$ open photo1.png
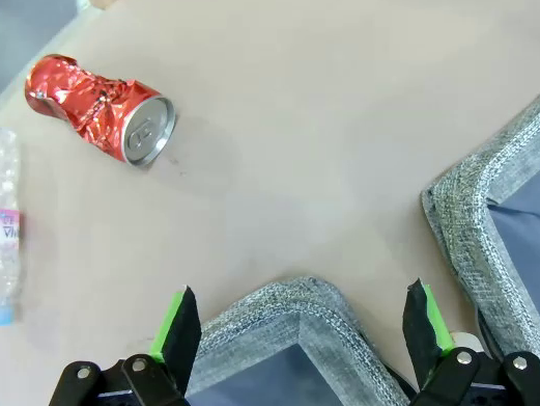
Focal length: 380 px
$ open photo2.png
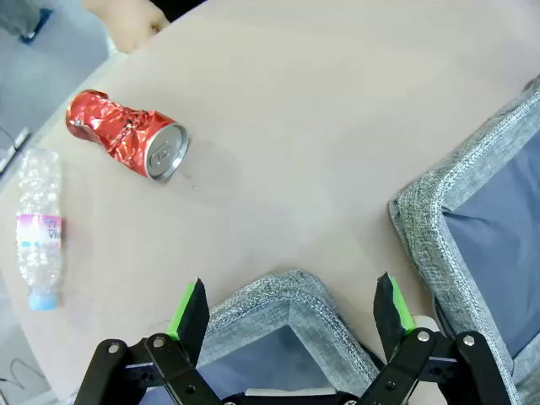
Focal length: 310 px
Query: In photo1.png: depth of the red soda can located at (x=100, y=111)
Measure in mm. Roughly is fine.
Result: 230
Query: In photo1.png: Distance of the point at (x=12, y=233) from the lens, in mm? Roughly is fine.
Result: 268
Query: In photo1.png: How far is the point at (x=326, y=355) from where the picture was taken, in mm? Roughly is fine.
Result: 221
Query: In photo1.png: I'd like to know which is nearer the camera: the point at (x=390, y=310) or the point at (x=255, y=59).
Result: point at (x=390, y=310)
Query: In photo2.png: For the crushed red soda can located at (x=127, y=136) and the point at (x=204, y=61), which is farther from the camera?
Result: point at (x=204, y=61)
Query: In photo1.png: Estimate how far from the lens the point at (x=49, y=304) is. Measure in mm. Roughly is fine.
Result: 273
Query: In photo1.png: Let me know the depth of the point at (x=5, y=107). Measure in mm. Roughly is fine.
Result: 307
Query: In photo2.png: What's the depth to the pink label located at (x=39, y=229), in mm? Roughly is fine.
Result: 240
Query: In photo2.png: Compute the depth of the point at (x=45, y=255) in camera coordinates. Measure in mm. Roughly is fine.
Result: 250
